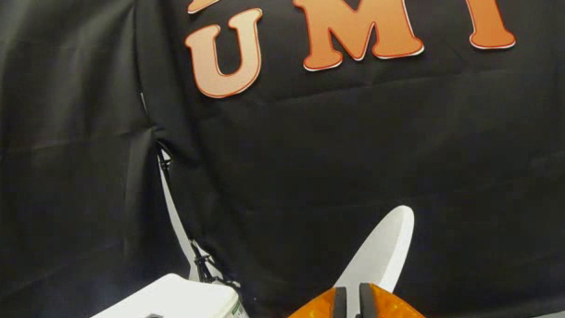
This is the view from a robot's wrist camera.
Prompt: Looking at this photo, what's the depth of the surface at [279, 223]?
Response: 1168 mm.

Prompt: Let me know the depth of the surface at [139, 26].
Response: 1280 mm.

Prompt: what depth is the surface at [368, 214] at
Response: 999 mm.

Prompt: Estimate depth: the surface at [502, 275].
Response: 828 mm.

